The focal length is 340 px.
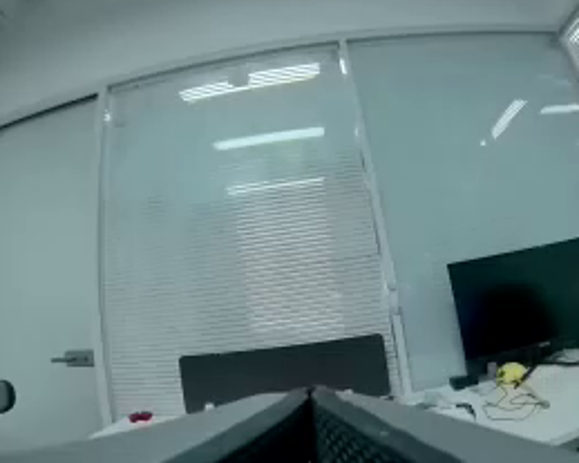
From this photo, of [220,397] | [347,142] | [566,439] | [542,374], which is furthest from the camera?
[347,142]

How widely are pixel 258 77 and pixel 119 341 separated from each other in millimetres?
1329

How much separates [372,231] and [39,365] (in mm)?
1639

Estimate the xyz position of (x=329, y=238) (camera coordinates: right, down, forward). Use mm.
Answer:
(158, 27, 1322)

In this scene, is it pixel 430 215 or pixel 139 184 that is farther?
pixel 139 184

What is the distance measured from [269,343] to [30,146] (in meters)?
1.644

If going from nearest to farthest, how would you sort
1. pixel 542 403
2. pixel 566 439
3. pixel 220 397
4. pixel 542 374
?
pixel 566 439, pixel 542 403, pixel 542 374, pixel 220 397

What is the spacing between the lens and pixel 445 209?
128.2 cm

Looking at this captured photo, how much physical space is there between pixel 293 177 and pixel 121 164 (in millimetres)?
818

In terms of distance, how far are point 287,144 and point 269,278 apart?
1.878 feet

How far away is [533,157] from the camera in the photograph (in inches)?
50.13

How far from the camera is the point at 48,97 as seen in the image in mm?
1622

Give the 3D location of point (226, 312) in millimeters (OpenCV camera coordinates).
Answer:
(-248, 317, 1311)

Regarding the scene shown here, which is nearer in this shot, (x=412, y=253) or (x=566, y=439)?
(x=566, y=439)

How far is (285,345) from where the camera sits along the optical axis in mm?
1257

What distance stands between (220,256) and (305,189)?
440 millimetres

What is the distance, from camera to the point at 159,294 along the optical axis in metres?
1.354

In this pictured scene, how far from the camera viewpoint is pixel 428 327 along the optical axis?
1201 millimetres

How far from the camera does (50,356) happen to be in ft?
4.460

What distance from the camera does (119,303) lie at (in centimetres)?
136.6

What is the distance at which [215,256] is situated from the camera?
53.52 inches

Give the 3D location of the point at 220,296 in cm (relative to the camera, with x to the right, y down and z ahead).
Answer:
(-27.6, 25.8, 132.5)

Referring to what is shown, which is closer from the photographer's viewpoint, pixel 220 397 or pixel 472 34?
pixel 220 397
